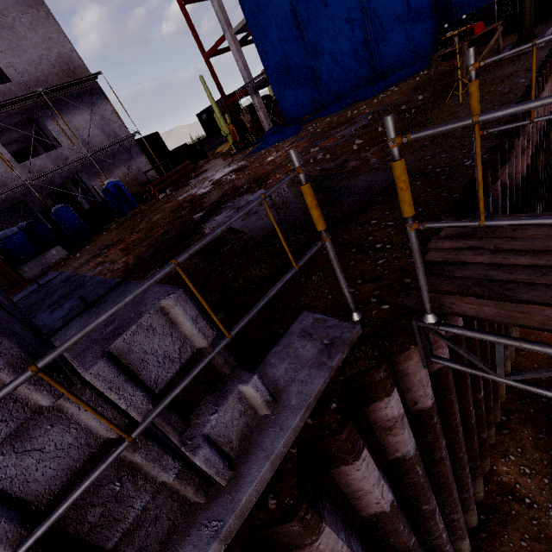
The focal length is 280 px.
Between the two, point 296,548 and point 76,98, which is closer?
point 296,548

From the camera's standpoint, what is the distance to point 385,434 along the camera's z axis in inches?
90.5

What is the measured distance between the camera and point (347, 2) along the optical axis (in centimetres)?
1487

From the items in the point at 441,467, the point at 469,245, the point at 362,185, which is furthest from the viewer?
the point at 362,185

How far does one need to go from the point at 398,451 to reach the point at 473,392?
2792 mm

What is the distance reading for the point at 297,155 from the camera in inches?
65.5

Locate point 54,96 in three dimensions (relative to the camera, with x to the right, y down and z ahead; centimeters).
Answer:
(-1467, -1192, 1830)

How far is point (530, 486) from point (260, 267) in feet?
22.6

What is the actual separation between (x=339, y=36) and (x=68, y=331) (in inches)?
822

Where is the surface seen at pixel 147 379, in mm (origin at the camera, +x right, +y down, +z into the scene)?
(-664, 535, 1432)

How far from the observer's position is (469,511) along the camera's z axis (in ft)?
16.4

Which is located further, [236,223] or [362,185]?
[236,223]

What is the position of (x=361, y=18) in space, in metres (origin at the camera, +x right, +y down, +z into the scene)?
(4.64, -13.92, 14.92)

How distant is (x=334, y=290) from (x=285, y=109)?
2259 centimetres

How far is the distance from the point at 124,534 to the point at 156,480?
0.82 ft

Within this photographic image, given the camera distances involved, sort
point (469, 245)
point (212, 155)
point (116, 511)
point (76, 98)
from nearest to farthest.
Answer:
point (116, 511)
point (469, 245)
point (76, 98)
point (212, 155)

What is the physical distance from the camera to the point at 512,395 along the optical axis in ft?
20.7

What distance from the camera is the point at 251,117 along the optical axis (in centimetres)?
3447

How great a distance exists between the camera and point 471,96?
2.21 meters

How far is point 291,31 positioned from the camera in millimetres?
17547

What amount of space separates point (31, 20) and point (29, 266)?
16.8 m

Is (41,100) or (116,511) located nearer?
(116,511)

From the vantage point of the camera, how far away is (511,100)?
5141 mm
